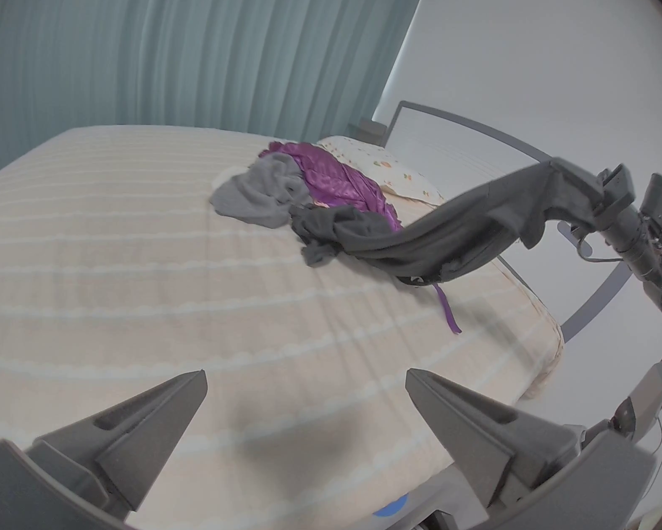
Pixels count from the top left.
Query: Say the depth of the surface at 164,133.
a: 28.9 in b: 11.5 in c: 18.2 in d: 7.3 in
Result: a
Query: Which of these two is further from the camera: the surface at 411,330, the surface at 414,199?
a: the surface at 414,199 b: the surface at 411,330
Result: a
Query: So how far away from us is the surface at 175,305 in this picture?
a: 1.2 in b: 2.3 in c: 4.6 in d: 8.9 in
Result: d
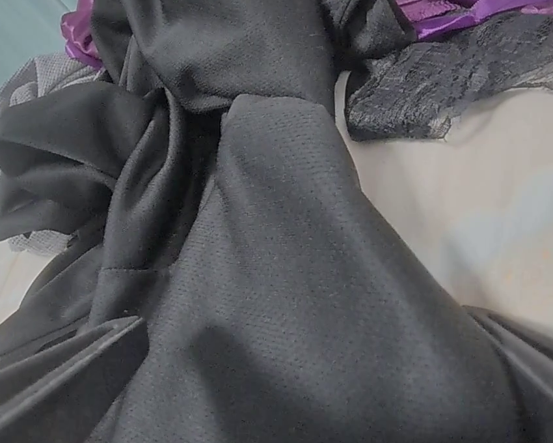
Query: Say the depth of the surface at 402,84.
a: 7.8 in b: 4.7 in
Result: b
Query: Which of these two is further from the camera: the surface at 470,56, the surface at 120,312?
a: the surface at 120,312 b: the surface at 470,56
Result: a
Query: So how far away from us is the surface at 524,236 in this picture?
a: 1.5 in b: 3.0 in
Result: b
